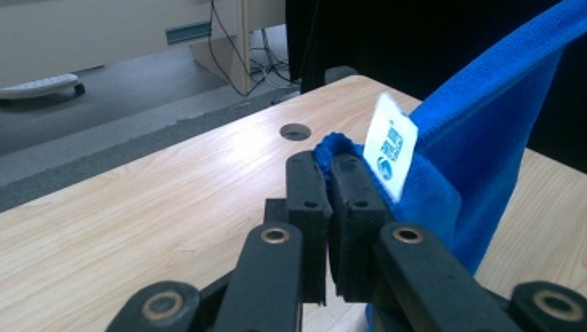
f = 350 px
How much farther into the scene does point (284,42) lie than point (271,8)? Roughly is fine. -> 0.6 m.
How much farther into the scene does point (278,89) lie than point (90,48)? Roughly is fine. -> 0.6 m.
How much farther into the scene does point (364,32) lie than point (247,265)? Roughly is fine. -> 1.4 m.
